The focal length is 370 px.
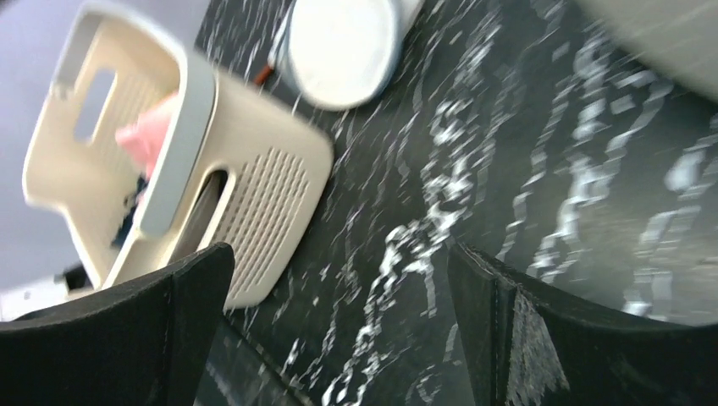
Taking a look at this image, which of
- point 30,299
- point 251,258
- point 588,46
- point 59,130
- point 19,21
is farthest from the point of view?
point 19,21

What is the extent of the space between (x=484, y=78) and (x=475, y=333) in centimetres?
28.5

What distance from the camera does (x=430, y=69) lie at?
14.81 inches

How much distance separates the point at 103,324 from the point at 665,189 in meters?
0.318

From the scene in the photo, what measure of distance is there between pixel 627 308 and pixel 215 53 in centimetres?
67.4

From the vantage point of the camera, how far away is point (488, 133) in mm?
330

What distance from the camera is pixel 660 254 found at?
0.245 m

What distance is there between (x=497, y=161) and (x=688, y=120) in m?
0.129

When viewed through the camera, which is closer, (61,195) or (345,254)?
(345,254)

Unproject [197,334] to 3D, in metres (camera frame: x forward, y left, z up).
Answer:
(0.114, 0.050, -0.040)

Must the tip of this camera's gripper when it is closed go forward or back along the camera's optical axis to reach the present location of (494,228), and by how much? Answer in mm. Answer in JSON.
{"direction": "forward", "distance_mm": 163}

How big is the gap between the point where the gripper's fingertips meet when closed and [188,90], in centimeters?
19.6

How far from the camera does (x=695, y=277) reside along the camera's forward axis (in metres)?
0.233

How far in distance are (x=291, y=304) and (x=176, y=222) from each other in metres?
0.182

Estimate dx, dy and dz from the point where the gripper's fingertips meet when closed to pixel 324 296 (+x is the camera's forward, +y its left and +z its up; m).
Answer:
(0.257, 0.030, -0.082)

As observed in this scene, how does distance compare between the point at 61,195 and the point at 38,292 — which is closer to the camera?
the point at 38,292

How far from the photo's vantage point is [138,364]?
0.269ft

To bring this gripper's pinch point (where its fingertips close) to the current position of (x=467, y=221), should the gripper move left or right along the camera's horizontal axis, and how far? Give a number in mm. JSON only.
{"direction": "right", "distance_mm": 105}

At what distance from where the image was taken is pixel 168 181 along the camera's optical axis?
0.279 metres

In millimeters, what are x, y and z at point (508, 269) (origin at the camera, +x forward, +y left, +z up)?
(109, -45, -19)

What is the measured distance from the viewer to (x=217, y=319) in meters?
0.129

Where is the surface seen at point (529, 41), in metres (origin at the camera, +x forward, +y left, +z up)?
(0.322, -0.150, 0.147)

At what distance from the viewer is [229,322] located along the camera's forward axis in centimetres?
49.7

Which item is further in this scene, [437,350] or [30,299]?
[30,299]

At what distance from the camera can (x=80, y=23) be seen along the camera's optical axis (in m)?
0.425

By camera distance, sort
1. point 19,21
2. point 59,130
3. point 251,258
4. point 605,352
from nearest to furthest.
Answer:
point 605,352 → point 251,258 → point 59,130 → point 19,21

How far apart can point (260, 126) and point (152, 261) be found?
0.482 ft
